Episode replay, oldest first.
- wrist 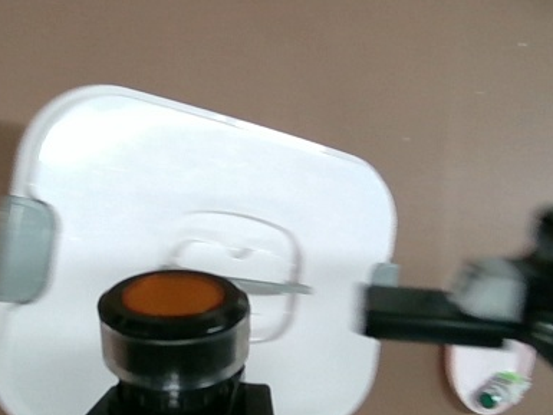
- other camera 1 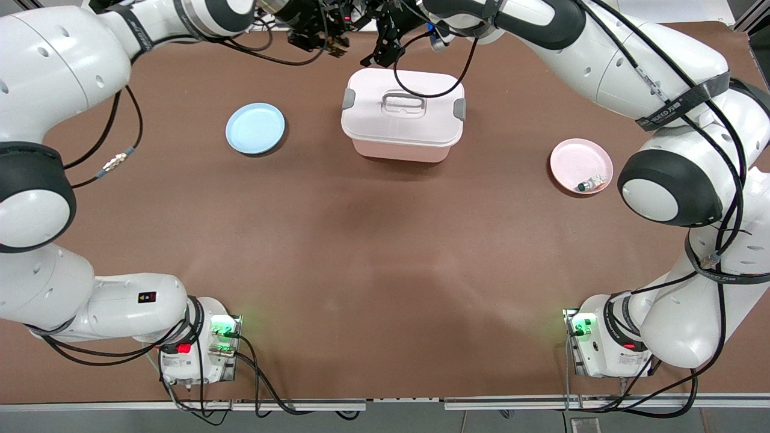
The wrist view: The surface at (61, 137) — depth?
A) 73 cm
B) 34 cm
B
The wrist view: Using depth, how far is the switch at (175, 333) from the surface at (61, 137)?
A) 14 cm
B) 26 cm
B
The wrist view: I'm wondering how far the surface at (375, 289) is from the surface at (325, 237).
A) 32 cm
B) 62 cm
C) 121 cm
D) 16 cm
D
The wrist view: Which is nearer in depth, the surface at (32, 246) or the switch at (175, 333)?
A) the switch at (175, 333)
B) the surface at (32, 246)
A
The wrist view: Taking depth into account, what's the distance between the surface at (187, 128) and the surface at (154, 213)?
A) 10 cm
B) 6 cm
B
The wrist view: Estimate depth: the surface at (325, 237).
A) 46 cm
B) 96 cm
A
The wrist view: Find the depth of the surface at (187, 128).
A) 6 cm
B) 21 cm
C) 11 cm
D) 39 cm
D
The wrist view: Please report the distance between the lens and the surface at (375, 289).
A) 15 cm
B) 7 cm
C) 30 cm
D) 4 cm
C
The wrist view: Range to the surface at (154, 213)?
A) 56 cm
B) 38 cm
B
